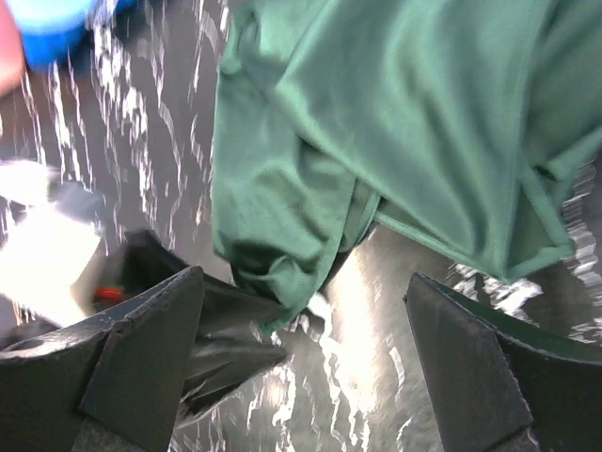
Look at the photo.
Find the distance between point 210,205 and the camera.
about 34cm

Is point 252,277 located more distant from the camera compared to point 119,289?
yes

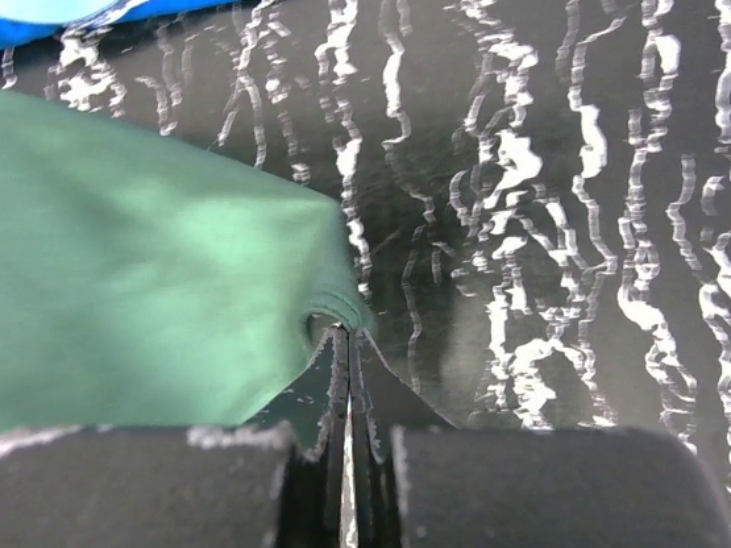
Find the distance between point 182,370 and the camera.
about 24cm

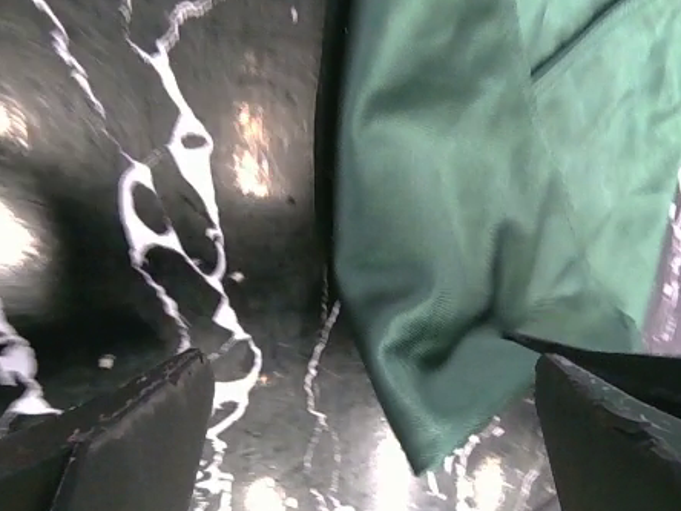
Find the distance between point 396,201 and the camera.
about 19cm

